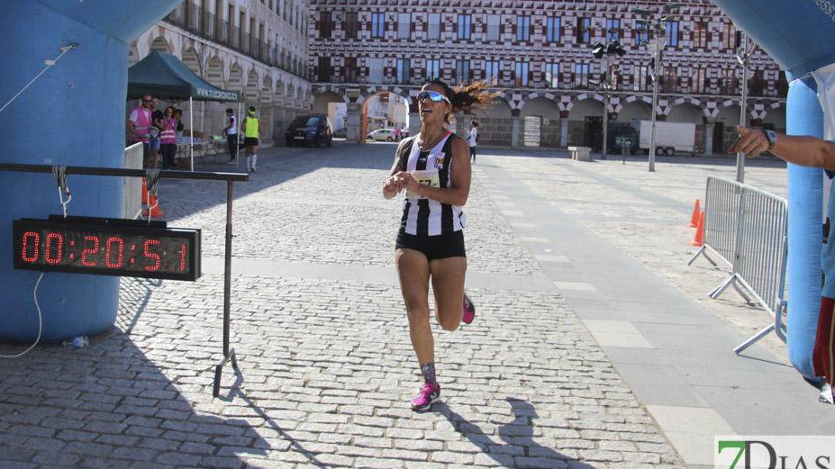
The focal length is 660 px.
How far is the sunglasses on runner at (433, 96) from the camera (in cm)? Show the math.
Endpoints: (416, 96), (449, 99)
True span ~ 20.0 cm
Span in pixels = sqrt((449 - 416)**2 + (99 - 96)**2) = 33 px
Distance = focal length * true span / span in pixels = 660 * 20.0 / 33 = 400.0 cm
